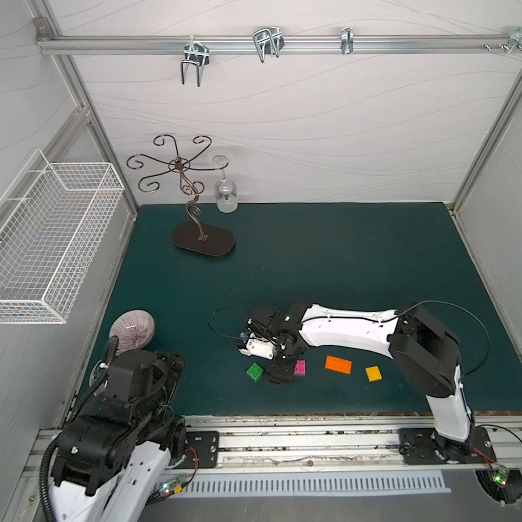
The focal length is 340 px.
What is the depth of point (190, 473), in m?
0.714
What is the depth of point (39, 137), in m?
0.781
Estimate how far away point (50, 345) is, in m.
0.816
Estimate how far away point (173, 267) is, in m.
1.094
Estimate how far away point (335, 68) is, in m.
0.881
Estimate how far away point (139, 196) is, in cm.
123.9
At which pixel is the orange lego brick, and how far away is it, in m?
(343, 366), 0.864 m
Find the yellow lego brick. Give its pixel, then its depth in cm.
(373, 372), 85.5 cm
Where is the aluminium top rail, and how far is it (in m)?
(48, 44), 0.783 m
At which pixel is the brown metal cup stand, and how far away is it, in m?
(209, 238), 1.122 m
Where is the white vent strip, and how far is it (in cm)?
(247, 483), 71.3 cm
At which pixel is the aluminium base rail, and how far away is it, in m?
(369, 444), 0.764 m
